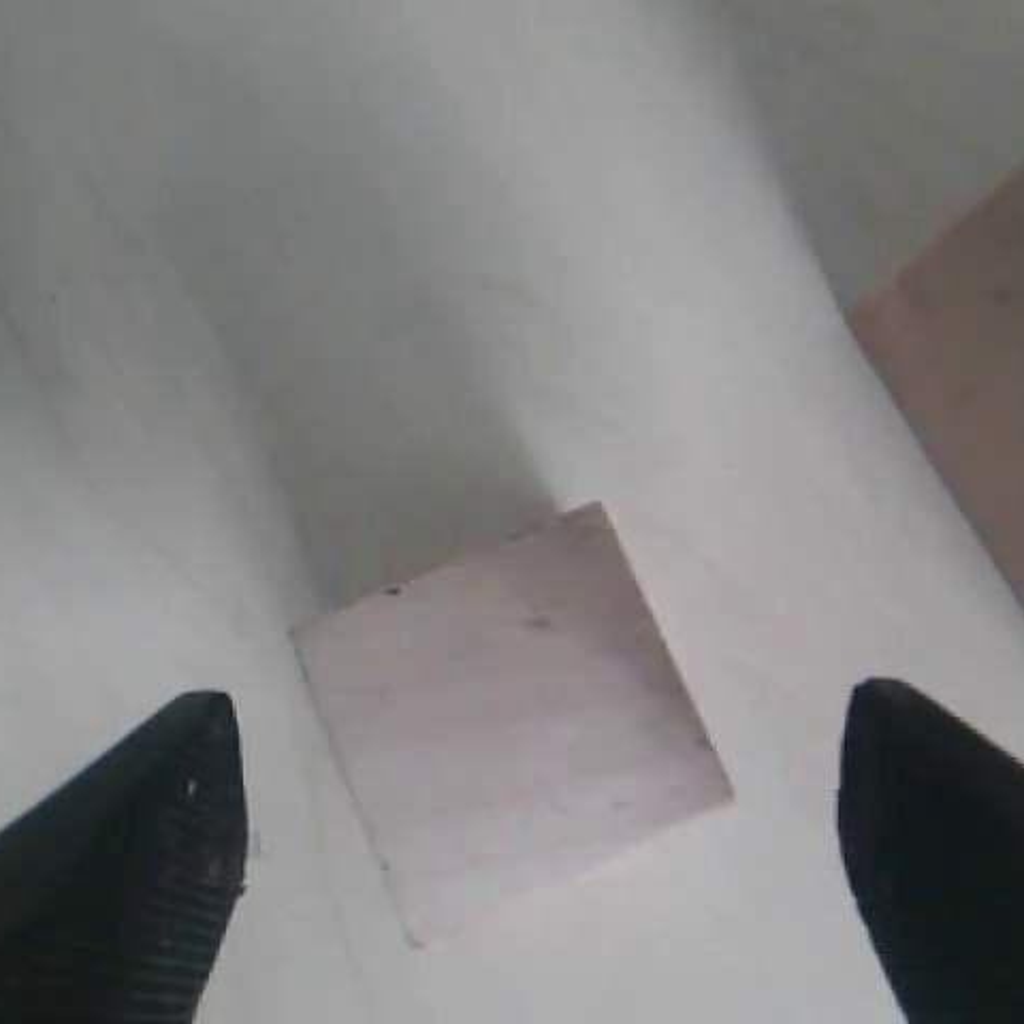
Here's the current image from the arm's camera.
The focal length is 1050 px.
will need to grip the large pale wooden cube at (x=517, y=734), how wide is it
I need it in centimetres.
~4.0 centimetres
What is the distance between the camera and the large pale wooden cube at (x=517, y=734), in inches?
~4.9 inches
